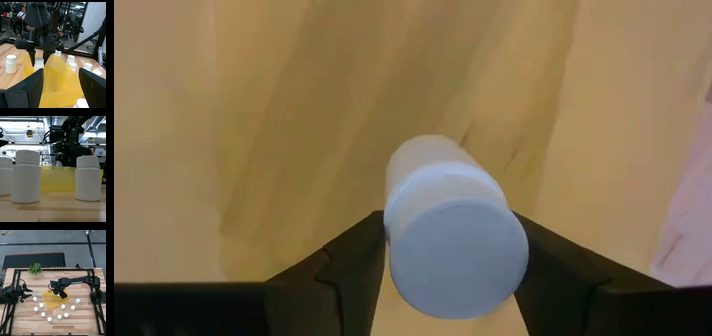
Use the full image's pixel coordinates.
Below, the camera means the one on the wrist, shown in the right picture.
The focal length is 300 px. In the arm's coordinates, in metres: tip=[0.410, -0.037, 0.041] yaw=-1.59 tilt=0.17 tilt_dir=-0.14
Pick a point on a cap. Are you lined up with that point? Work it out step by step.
Cap: at (398, 202)
Where the gripper would land: (444, 220)
Offset right in the picture ≈ -0.016 m
Offset up in the picture ≈ 0.013 m
Picture right, in the arm's axes = (cos(yaw), sin(yaw)) = (cos(-1.59), sin(-1.59)) = (-0.019, -1.000)
Picture up, in the arm's axes = (-sin(yaw), cos(yaw)) = (1.000, -0.019)
Move = offset right * picture right + offset up * picture up = -0.016 * (-0.019, -1.000) + 0.013 * (1.000, -0.019) = (0.013, 0.016) m
New position = tip + move = (0.410, -0.037) + (0.013, 0.016) = (0.423, -0.021) m
Distance to move = sqrt(0.013^2 + 0.016^2) = 0.021 m
Lined up (within 0.02 m)? 0.021 >= 0.02, so no
